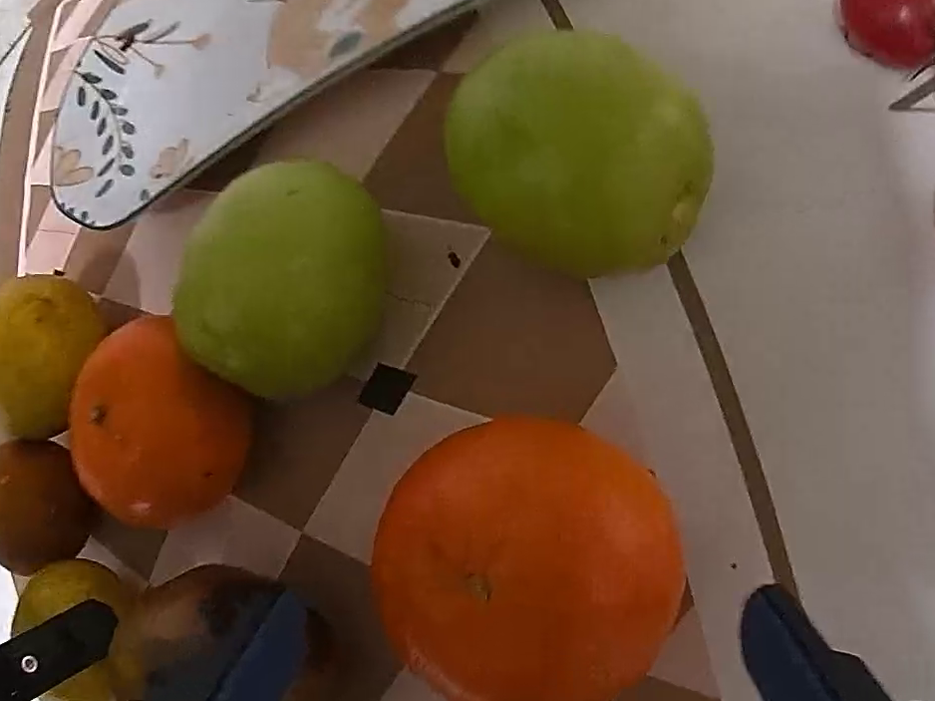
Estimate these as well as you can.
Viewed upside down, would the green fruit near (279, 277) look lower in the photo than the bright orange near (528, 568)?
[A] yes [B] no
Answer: [A]
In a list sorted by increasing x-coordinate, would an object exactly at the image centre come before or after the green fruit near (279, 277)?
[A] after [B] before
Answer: [A]
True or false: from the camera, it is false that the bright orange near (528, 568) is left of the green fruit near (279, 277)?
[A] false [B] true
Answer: [B]
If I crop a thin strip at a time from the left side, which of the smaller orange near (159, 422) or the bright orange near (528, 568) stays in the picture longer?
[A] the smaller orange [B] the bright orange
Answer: [B]
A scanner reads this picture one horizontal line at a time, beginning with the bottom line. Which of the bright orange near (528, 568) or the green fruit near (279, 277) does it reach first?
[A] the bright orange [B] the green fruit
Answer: [A]
